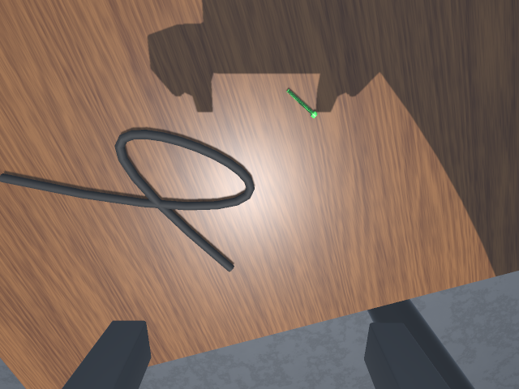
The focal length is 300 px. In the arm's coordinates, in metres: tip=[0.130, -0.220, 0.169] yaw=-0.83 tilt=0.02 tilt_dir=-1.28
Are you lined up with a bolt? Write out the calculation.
Bolt: at (302, 104)
Going straight down, the gripper lands at: (255, 181)
Offset right in the picture ≈ 0.034 m
Offset up in the picture ≈ 0.057 m
Picture right, in the arm's axes = (cos(yaw), sin(yaw)) = (cos(-0.83), sin(-0.83)) = (0.675, -0.738)
Picture up, in the arm's axes = (-sin(yaw), cos(yaw)) = (0.738, 0.675)
Move = offset right * picture right + offset up * picture up = 0.034 * (0.675, -0.738) + 0.057 * (0.738, 0.675) = (0.065, 0.013) m
Target = tip + move = (0.130, -0.220) + (0.065, 0.013) = (0.195, -0.207) m
Length of the move = sqrt(0.065^2 + 0.013^2) = 0.066 m
Lined up (within 0.02 m)? 0.066 >= 0.02, so no
